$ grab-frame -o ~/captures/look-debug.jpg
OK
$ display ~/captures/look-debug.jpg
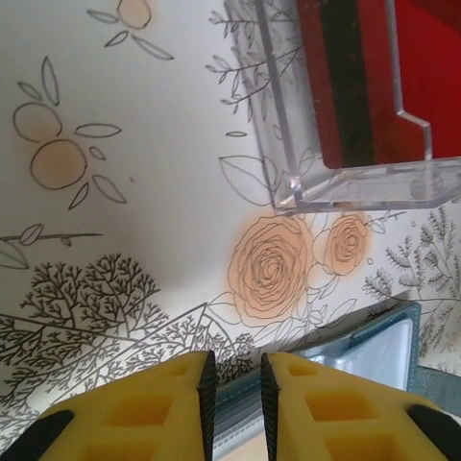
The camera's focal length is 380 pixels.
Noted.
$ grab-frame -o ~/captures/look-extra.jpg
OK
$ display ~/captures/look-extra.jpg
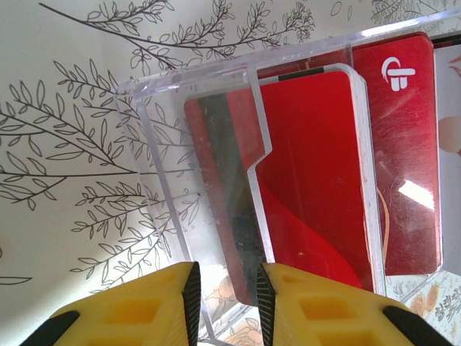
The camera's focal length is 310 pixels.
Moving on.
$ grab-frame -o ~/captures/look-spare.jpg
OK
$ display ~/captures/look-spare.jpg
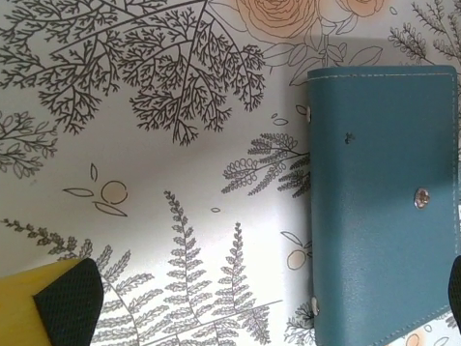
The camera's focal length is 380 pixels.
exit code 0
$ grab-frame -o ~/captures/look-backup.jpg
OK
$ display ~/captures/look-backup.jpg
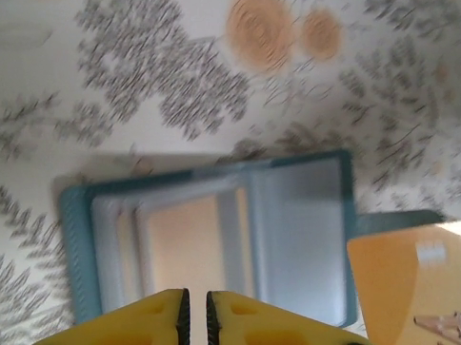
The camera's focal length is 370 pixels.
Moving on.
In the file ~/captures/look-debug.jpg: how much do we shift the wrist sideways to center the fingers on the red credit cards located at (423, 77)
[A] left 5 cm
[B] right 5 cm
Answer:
B
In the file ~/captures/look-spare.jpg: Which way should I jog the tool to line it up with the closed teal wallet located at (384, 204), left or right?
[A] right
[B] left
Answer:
A
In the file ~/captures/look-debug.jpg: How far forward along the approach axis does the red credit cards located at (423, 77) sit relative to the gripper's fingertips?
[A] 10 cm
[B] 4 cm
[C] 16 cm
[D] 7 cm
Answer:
B
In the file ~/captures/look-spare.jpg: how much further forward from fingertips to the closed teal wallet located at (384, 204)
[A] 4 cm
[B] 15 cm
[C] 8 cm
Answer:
A
